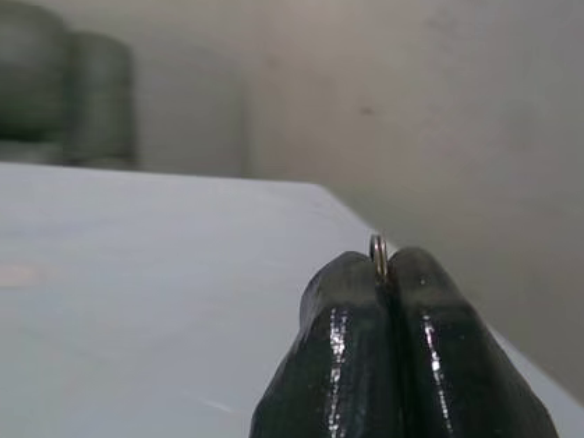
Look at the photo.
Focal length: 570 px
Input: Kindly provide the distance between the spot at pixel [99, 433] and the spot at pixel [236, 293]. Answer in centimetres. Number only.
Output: 19.9
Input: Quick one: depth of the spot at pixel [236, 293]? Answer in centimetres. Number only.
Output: 49.0
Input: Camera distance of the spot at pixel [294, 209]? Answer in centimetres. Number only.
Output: 83.3
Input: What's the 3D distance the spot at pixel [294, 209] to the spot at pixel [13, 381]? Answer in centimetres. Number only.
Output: 52.8
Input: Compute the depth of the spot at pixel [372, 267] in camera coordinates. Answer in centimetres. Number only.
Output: 9.5
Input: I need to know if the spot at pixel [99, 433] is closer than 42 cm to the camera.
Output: yes
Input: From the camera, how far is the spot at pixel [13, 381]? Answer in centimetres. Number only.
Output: 34.5
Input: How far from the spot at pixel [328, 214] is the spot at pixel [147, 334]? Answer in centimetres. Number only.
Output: 44.7
